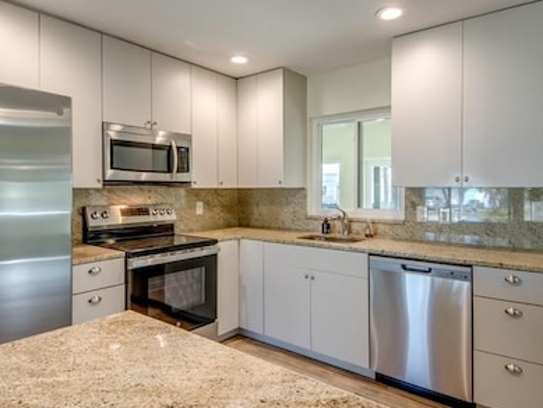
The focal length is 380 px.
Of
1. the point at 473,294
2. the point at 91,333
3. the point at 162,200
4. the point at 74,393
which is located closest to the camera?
the point at 74,393

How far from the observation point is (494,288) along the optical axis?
2.13 m

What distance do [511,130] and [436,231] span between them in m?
0.93

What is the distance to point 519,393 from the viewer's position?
6.87 ft

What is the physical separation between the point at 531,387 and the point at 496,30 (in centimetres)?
206

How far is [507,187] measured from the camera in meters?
2.49

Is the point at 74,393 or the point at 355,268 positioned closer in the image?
the point at 74,393

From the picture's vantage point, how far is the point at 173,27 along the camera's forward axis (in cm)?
248

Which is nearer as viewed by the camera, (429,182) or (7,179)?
(7,179)

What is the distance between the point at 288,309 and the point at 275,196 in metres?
1.25

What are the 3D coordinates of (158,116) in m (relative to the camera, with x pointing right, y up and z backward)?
(-0.90, 0.70, -2.97)

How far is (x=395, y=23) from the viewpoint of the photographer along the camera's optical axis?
7.94ft

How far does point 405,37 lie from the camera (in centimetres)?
260

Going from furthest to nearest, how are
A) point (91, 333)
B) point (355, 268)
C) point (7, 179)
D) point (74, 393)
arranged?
point (355, 268) > point (7, 179) > point (91, 333) > point (74, 393)

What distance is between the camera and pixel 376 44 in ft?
9.16

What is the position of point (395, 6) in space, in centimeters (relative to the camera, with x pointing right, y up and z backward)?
(74, 118, -219)

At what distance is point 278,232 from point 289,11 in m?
1.99

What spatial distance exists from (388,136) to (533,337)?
184 centimetres

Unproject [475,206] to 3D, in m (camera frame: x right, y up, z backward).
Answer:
(1.48, -0.01, -2.72)

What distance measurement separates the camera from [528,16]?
2.15 meters

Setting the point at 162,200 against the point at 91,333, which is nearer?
the point at 91,333

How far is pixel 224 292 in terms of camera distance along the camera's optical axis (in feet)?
10.5

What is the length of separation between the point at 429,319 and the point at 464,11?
6.28ft
